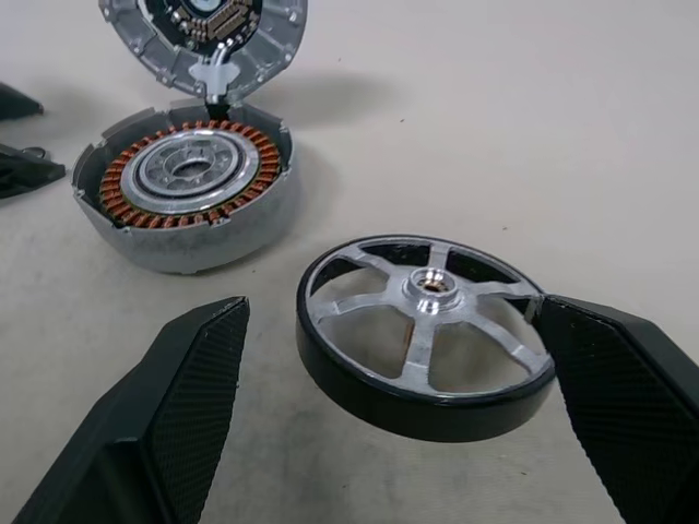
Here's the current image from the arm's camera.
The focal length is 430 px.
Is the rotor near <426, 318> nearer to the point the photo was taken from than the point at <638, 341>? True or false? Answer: false
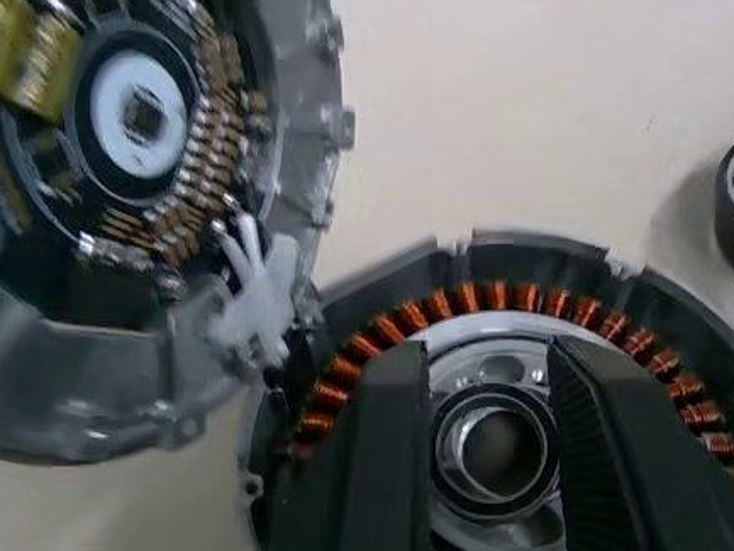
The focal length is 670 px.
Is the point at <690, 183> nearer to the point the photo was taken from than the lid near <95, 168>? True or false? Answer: false
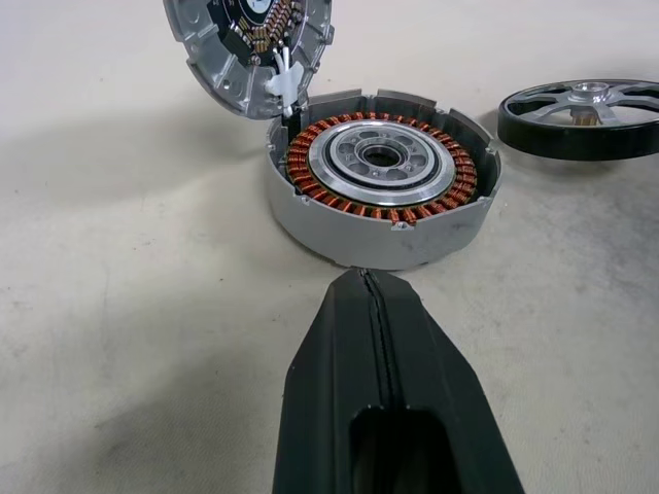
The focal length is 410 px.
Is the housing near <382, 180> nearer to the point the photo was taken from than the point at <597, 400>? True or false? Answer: false
